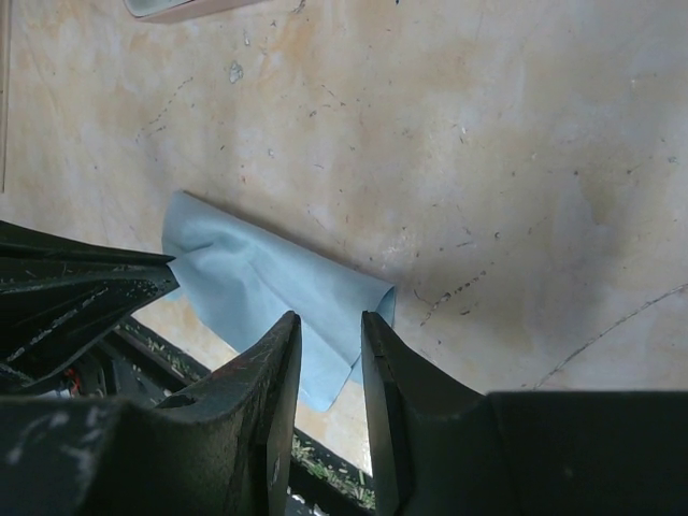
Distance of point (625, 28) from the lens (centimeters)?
9.8 centimeters.
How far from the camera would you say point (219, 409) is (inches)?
2.6 inches.
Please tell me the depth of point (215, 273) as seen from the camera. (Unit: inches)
8.2 inches.
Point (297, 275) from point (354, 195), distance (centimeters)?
4.5 centimeters.
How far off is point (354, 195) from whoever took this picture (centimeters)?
15.7 centimeters.
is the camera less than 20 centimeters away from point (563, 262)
Yes.
